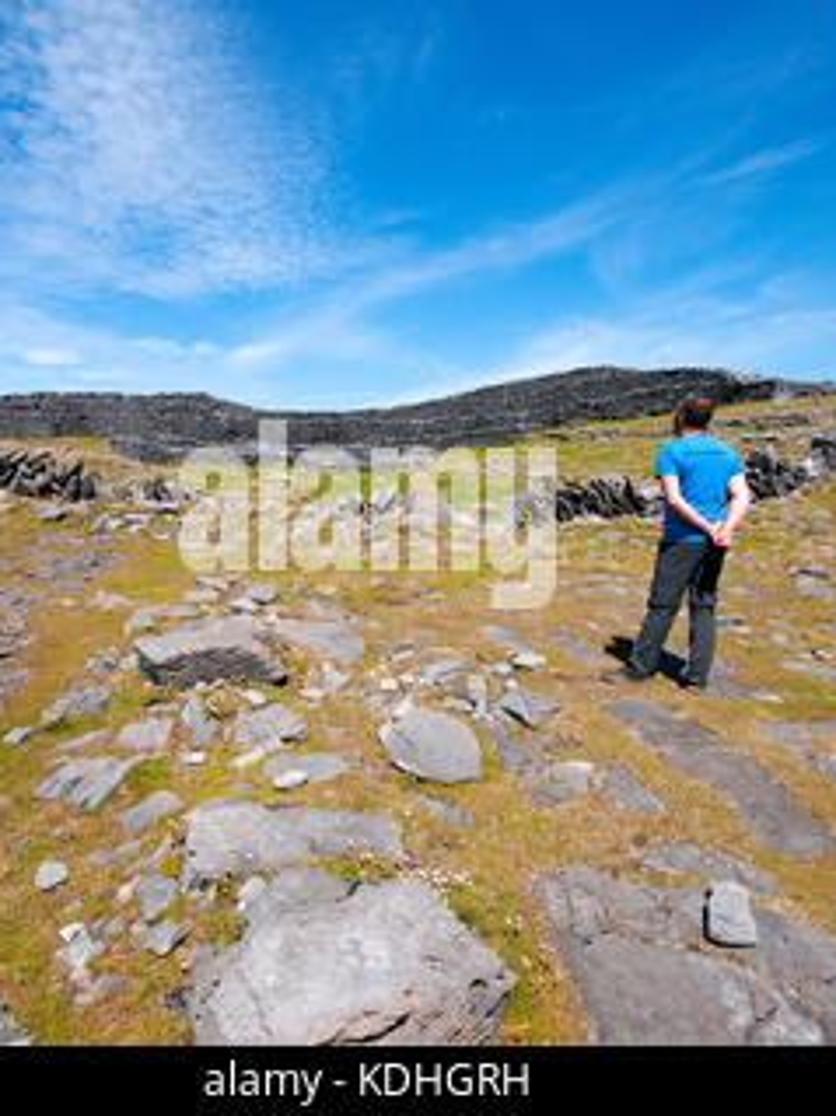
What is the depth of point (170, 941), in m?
3.283
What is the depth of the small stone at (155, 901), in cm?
363.1
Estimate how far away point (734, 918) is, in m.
3.226
